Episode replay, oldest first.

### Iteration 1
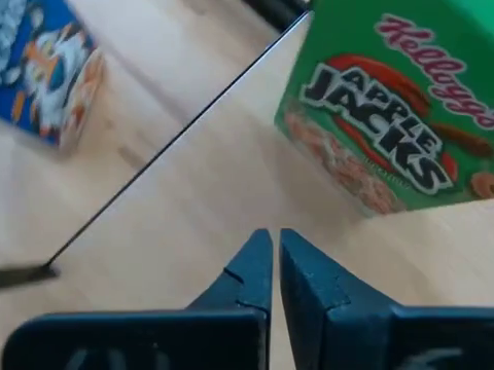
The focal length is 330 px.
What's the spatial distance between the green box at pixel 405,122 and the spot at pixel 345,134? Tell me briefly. Somewhere around 0.034 m.
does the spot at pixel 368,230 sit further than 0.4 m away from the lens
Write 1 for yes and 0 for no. 0
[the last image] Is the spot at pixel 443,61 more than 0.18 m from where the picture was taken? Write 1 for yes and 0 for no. 0

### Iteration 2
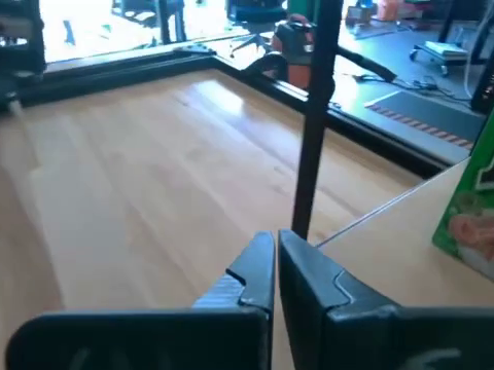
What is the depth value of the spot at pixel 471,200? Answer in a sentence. It's about 0.167 m away.
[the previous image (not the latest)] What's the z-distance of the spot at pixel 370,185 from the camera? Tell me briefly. Around 0.153 m.
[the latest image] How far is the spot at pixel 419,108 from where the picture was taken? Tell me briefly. Approximately 2.512 m.
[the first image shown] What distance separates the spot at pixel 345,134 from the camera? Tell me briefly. Maybe 0.133 m.
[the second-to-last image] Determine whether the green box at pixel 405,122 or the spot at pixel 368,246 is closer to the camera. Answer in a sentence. The closer one is the green box at pixel 405,122.
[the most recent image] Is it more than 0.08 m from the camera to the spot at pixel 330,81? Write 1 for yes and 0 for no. 1
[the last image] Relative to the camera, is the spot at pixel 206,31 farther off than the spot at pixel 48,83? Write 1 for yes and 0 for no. 1
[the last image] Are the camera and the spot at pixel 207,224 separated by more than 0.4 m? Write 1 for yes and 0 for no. 0
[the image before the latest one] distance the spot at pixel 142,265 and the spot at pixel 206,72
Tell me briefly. Approximately 0.139 m.
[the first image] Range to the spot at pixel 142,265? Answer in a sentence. The spot at pixel 142,265 sits about 0.169 m away.
